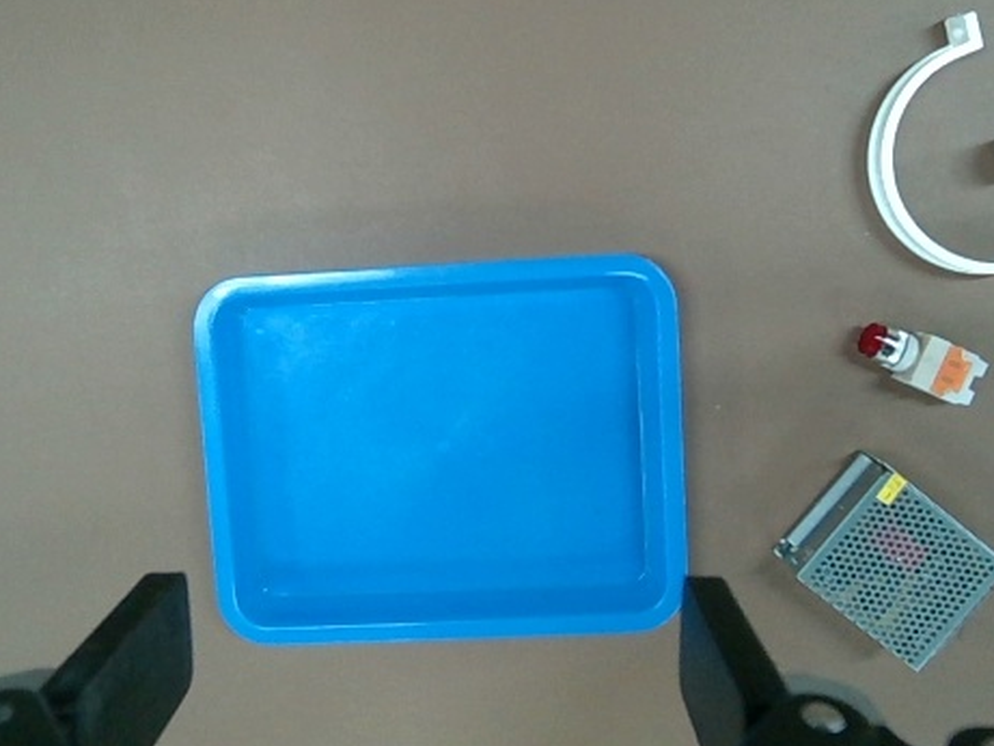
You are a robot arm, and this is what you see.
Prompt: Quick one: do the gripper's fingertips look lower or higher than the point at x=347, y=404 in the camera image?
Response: In the camera image, the gripper's fingertips appear lower than the point at x=347, y=404.

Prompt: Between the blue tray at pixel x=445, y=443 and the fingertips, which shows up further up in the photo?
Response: The blue tray at pixel x=445, y=443 is further up in the photo.

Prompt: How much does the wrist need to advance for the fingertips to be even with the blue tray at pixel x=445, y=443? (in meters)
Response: 0.44 meters in the pointing direction.

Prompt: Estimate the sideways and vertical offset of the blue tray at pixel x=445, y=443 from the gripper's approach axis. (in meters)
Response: You'd move 0.02 meters left and 0.07 meters down.

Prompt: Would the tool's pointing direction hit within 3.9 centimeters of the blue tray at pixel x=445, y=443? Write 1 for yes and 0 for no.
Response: 0

